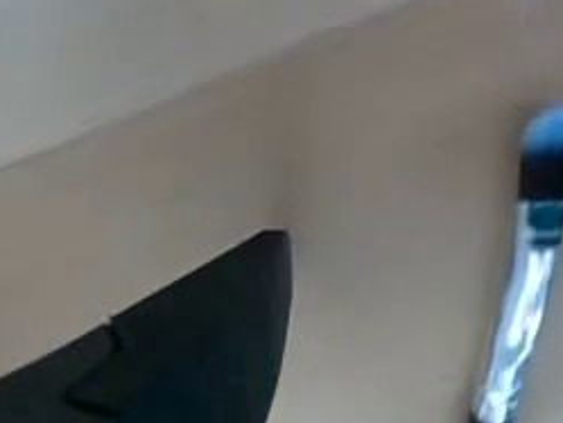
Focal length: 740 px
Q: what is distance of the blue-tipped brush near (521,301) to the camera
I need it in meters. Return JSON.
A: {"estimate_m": 0.115}
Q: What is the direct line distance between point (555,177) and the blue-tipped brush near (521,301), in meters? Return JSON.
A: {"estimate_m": 0.023}
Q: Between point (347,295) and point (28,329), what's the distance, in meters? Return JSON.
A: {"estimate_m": 0.054}
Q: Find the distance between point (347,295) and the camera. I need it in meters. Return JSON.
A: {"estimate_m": 0.121}
